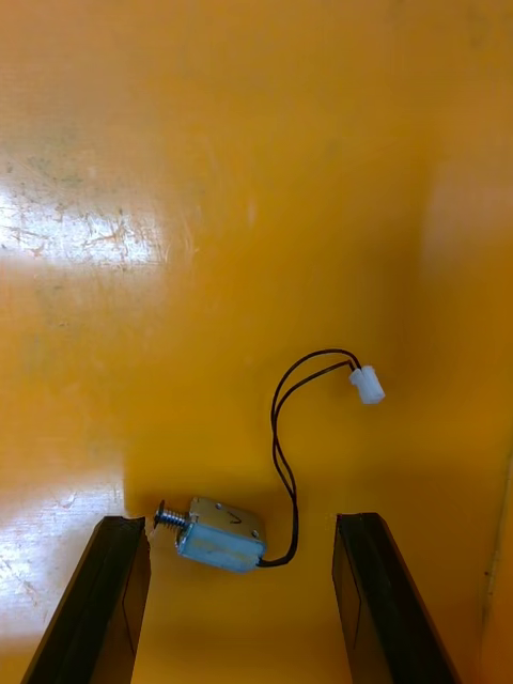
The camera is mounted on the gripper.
depth order the spot at (242, 252) vs the spot at (456, 580) - farther: the spot at (456, 580)
the spot at (79, 452) z distance from camera: 10.6 centimetres
lens-to-spot at (213, 545) distance: 10.3 centimetres
distance from the spot at (79, 452) to the spot at (456, 580): 11.8 centimetres
distance camera to the spot at (340, 479): 11.5 centimetres
3D distance between the spot at (242, 252) and the spot at (213, 545): 7.2 centimetres
the spot at (146, 405) depth: 10.5 centimetres
